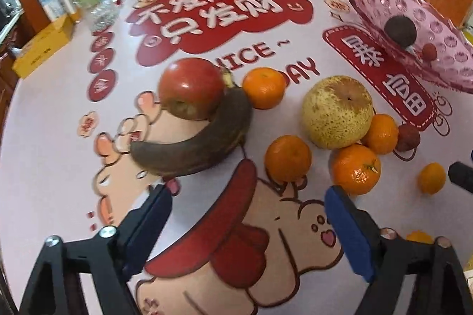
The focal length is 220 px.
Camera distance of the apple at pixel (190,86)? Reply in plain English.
The range from the camera to the apple at pixel (190,86) is 18.4 cm.
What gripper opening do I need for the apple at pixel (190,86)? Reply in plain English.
The span of the apple at pixel (190,86) from edge to edge is 6.1 cm.
